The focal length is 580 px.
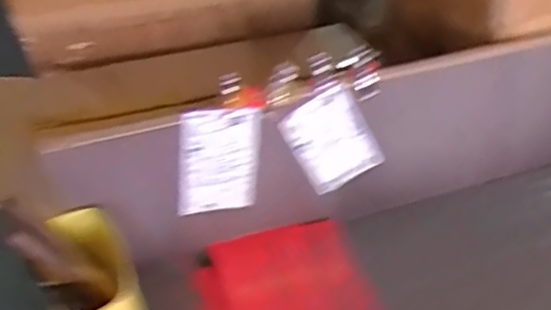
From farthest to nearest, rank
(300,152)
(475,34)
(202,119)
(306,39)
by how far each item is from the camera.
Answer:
(306,39) → (475,34) → (300,152) → (202,119)

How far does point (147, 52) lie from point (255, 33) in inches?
7.97

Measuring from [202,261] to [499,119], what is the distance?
447 millimetres

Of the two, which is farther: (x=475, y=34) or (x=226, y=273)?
(x=475, y=34)

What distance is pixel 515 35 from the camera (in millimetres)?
700

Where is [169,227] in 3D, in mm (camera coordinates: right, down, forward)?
(-122, 84, 671)

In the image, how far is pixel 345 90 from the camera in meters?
0.638

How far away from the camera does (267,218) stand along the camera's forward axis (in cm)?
70.9

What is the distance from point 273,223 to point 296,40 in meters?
0.399

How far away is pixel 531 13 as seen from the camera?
0.695 meters

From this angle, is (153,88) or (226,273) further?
(153,88)

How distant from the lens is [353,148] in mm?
679

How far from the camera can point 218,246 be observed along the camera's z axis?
70.7 centimetres

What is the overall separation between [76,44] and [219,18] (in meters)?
0.295

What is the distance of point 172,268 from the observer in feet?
2.300

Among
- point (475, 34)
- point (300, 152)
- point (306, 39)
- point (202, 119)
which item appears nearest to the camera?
point (202, 119)

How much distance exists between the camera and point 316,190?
0.707 meters

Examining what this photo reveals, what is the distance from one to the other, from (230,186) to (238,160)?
34 mm

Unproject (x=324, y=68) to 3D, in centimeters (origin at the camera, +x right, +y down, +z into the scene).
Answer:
(5.3, -9.3, 61.7)

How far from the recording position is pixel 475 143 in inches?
32.22

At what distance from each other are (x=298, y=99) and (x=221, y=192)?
0.462 feet

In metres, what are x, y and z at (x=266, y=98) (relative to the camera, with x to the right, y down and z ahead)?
(-0.010, -0.060, 0.614)

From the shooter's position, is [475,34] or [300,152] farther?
[475,34]
